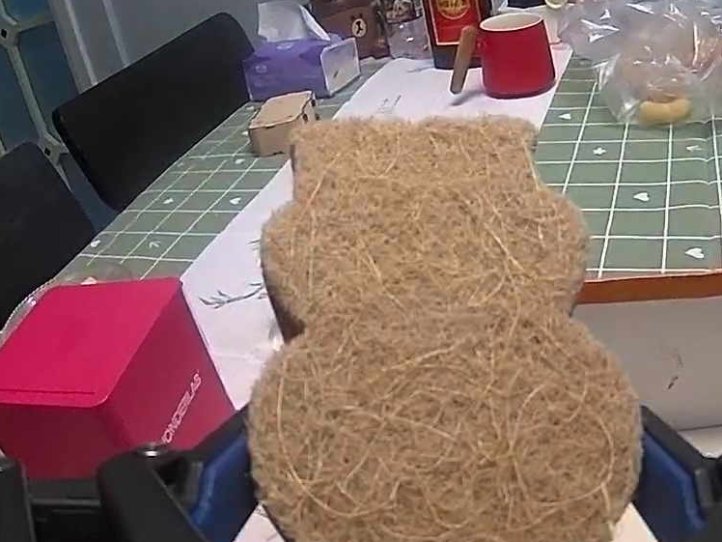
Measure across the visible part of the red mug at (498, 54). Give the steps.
Physical size: about 12.1 cm
Edges: (456, 54), (551, 54)
Size in the image = 551 - 456 = 95 px
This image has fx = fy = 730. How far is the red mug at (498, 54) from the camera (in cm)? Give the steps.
Distance from the camera = focal length * physical size / size in the image = 730 * 12.1 / 95 = 93.0 cm
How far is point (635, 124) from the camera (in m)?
0.783
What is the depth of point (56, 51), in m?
1.583
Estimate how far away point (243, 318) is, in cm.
59.7
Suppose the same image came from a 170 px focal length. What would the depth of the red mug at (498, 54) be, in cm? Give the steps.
Distance from the camera = focal length * physical size / size in the image = 170 * 12.1 / 95 = 21.7 cm
